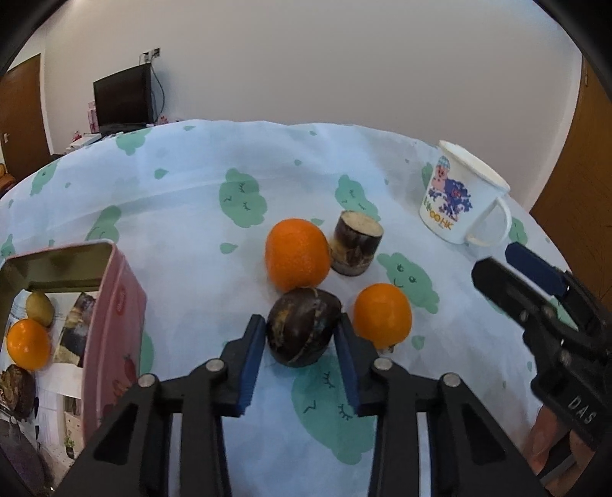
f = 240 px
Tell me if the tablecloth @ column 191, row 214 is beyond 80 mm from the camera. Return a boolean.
true
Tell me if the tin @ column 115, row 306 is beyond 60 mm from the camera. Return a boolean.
true
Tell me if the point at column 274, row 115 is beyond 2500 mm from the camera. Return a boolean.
false
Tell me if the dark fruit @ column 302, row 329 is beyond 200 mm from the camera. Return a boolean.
false
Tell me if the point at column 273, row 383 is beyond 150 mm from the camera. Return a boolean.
false
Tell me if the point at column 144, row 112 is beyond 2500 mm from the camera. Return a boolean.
false
